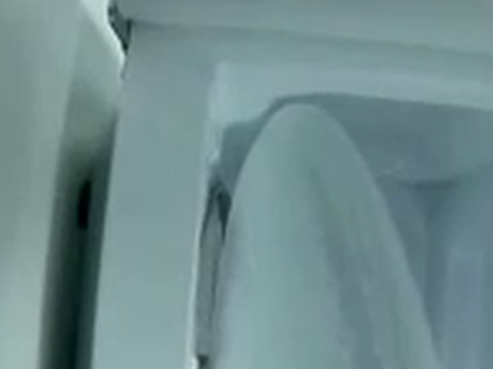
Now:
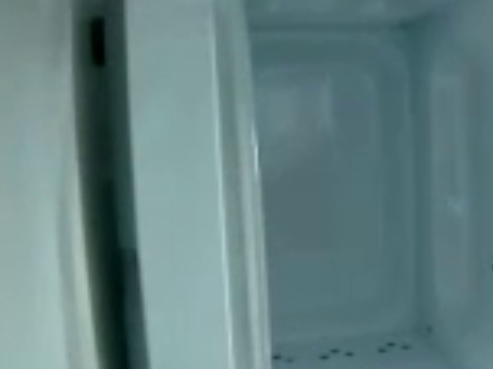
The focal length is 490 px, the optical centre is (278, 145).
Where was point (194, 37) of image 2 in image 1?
[177, 239]
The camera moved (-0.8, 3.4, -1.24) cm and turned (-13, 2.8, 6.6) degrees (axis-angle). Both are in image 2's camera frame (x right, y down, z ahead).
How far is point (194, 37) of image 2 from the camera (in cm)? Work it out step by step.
Same point in image 1: (177, 239)
Lens distortion: small
Without the rotation = (177, 239) rotated by (13, -2.8, -6.6) degrees = (159, 140)
Parallax in y = 140 - 37 = 103 px
Pixels from centre = 140 - 145 = -5 px
Depth = (focal length × move down - pixels from centre × move ahead) / parallax = (490 × 3.4 - (-5) × (-1.24)) / 103 = (1666 - 6.2) / 103 = 1659.8 / 103 = 16.1 cm
